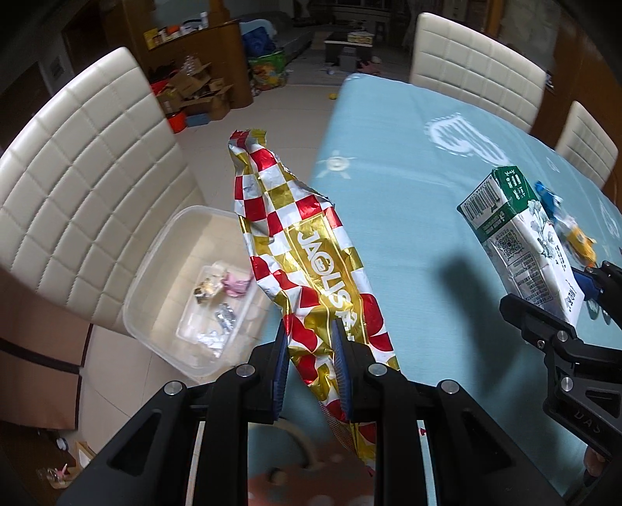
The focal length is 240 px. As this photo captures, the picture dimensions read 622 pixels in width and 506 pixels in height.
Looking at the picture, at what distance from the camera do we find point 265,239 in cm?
12.8

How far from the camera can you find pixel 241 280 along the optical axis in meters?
0.50

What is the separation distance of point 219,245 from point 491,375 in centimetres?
52.4

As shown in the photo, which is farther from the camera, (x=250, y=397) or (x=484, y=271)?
(x=484, y=271)

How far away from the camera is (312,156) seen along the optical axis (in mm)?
1392

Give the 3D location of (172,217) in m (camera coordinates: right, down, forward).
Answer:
(-0.307, -0.104, 0.456)

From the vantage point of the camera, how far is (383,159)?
248 mm

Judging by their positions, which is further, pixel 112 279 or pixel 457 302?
pixel 112 279

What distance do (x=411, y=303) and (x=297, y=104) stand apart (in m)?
2.15

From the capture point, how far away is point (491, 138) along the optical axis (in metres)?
0.29

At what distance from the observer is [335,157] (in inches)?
9.82

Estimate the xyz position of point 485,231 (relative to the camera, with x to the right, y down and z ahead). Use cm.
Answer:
(9.9, -1.9, 10.8)

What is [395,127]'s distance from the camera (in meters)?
0.28

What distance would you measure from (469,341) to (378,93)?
0.41 metres

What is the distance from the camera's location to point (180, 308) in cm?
47.5

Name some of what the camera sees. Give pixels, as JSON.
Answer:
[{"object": "clear plastic bin", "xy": [156, 273]}]

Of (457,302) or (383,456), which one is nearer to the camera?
(383,456)

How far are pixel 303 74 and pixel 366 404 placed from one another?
312.6cm
